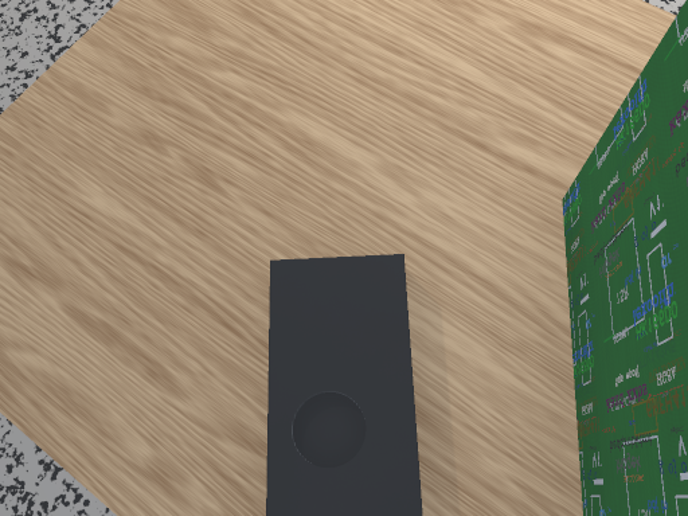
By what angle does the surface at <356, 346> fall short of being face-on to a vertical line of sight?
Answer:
0 deg
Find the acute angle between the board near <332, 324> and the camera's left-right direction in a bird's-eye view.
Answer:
88 deg
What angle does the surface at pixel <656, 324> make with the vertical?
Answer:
0 deg
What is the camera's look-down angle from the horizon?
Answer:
68 deg
